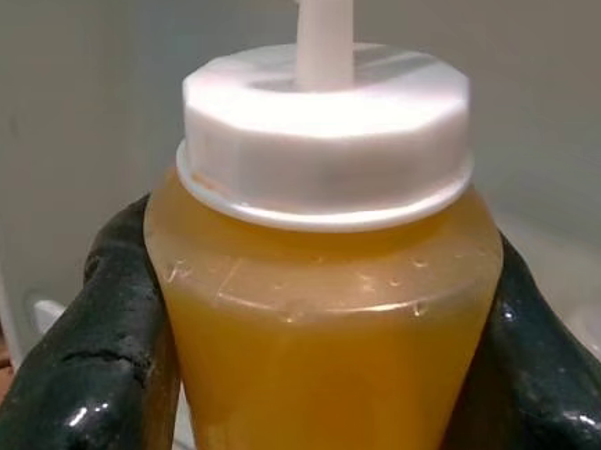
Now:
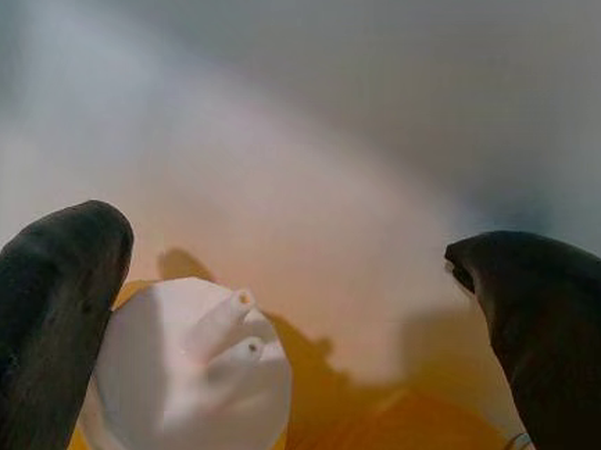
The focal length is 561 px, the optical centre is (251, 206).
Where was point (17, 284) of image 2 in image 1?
on the gripper
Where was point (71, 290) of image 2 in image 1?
on the gripper
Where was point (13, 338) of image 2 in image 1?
on the gripper
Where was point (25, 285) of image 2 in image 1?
on the gripper
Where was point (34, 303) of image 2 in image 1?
on the gripper
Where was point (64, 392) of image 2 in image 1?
on the gripper
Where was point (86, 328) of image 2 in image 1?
on the gripper
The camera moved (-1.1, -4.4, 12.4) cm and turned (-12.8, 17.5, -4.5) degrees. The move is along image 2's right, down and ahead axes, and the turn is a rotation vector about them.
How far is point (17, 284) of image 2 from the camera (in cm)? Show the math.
Same point in image 1: it moves with the camera, so can't triangulate
Estimated depth: about 6.7 cm
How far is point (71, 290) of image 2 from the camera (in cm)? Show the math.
Same point in image 1: it moves with the camera, so can't triangulate
Estimated depth: about 7.3 cm
